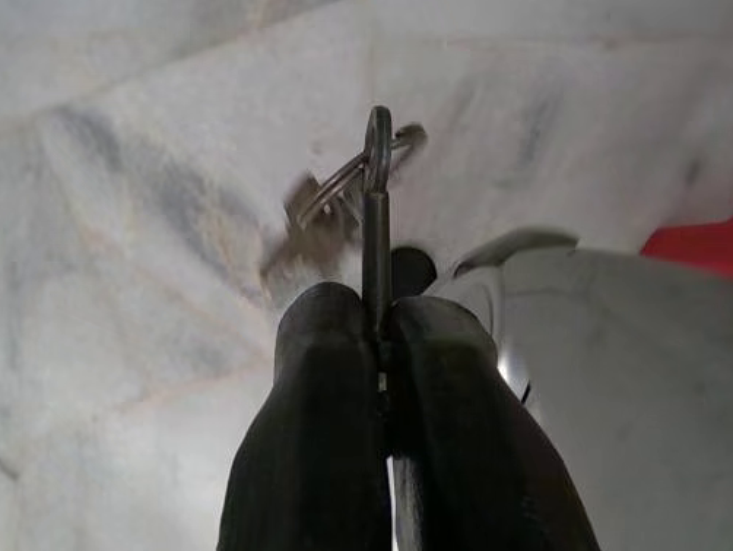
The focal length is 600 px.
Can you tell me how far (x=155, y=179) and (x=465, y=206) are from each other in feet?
1.05

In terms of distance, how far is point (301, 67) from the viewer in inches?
23.34

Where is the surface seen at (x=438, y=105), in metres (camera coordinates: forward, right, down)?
(0.601, 0.072, -0.171)

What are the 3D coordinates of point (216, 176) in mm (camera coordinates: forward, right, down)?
(600, -155, -102)

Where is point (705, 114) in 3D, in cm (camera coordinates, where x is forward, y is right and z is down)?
(62.1, 34.7, -16.5)

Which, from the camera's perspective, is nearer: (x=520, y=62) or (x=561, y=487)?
(x=561, y=487)

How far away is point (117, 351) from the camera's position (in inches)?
24.16

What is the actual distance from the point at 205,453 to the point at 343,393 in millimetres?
612

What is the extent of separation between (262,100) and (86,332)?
0.31 m

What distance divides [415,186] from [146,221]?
0.921ft

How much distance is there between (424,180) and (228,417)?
323 millimetres

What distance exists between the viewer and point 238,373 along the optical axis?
2.029 feet

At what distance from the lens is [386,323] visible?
9.1 cm

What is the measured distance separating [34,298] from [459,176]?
46.6 centimetres

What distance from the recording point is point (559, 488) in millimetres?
61

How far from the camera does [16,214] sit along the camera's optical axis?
0.60 m

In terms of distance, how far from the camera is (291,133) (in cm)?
59.8

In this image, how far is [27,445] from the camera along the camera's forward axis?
62.0 centimetres

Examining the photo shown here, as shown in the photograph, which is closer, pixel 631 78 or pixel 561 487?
pixel 561 487

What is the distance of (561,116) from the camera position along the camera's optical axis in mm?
610
